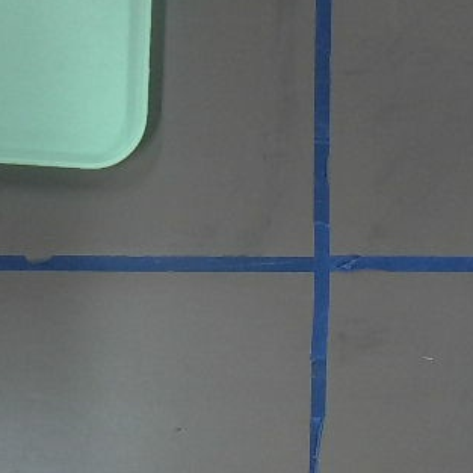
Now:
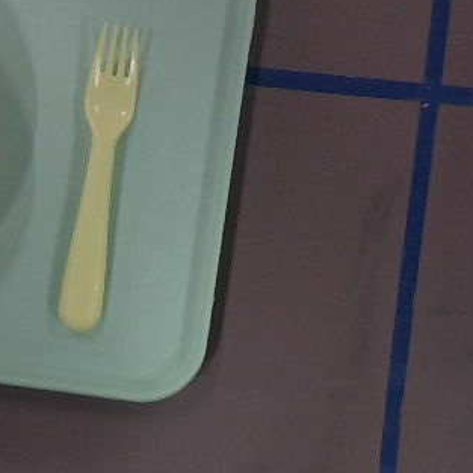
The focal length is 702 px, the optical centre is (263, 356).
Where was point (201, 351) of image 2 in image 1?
[143, 119]
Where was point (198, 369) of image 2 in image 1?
[142, 136]
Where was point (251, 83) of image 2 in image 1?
out of view
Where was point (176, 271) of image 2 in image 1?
[116, 54]
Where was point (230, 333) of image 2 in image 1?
[170, 108]
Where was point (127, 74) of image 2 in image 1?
out of view
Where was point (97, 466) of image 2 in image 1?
[64, 239]
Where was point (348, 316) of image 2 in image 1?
[273, 84]
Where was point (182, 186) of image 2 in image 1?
out of view
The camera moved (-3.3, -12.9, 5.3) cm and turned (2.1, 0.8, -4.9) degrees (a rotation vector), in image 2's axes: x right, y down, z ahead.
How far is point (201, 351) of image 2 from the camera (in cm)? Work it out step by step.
Match in image 1: (143, 119)
Lens distortion: small
Corrected for the turn = (143, 119) rotated by (-2.1, -0.8, 4.9) degrees = (154, 137)
Disparity in y = 137 - 351 = -214 px
Pixels from centre = 137 - 356 = -219 px
Depth = (focal length * move down - pixels from centre * move ahead) / disparity = (702 * (-12.9) - (-219) * 5.3) / (-214) = (-9055.8 - (-1160.7)) / (-214) = -7895.1 / (-214) = 36.9 cm
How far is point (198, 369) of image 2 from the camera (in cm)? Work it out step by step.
Match in image 1: (142, 136)
Lens distortion: small
Corrected for the turn = (142, 136) rotated by (-2.1, -0.8, 4.9) degrees = (151, 154)
Disparity in y = 154 - 369 = -215 px
Pixels from centre = 154 - 356 = -202 px
Depth = (focal length * move down - pixels from centre * move ahead) / disparity = (702 * (-12.9) - (-202) * 5.3) / (-215) = (-9055.8 - (-1070.6)) / (-215) = -7985.2 / (-215) = 37.1 cm
